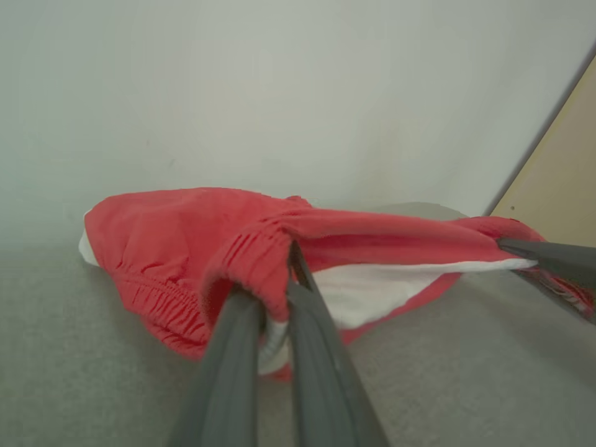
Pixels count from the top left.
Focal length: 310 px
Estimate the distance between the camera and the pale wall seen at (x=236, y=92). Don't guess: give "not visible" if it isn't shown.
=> 0.375 m
